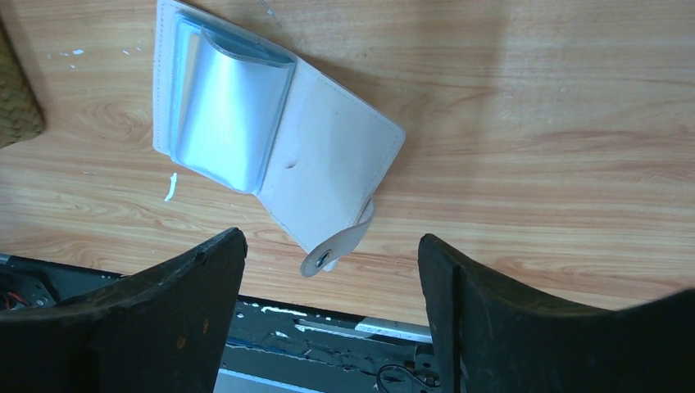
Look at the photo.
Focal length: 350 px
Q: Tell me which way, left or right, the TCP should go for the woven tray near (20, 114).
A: To reach the woven tray near (20, 114), the hand has to go left.
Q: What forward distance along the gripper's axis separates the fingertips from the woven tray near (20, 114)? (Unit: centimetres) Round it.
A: Along where the gripper points, the separation between its tips and the woven tray near (20, 114) is 12 cm.
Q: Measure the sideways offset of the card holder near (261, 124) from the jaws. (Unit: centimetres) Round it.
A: Measured sideways from the fingers, the position of the card holder near (261, 124) is 4 cm to the left.
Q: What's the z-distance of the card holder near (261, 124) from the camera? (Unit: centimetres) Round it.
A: Measured from the camera, the card holder near (261, 124) is 20 cm away.
